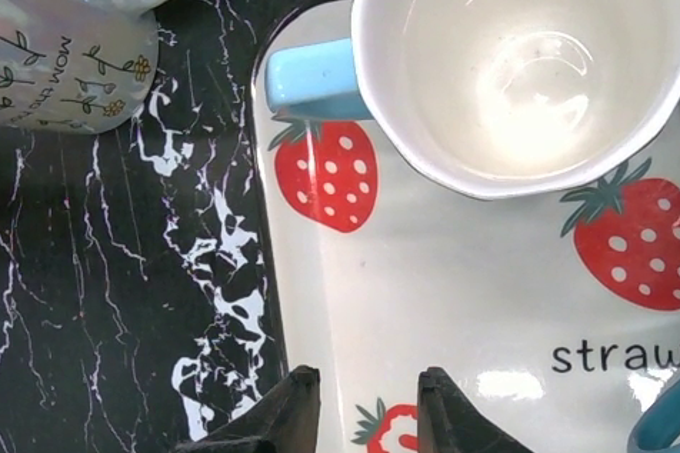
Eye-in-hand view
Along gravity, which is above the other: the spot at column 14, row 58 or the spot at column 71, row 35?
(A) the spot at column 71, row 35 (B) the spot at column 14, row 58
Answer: (B)
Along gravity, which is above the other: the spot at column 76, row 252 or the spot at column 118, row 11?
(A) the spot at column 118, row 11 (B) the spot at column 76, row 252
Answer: (A)
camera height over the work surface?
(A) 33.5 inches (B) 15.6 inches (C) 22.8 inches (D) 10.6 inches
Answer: (D)
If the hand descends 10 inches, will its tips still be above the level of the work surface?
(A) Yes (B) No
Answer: (B)
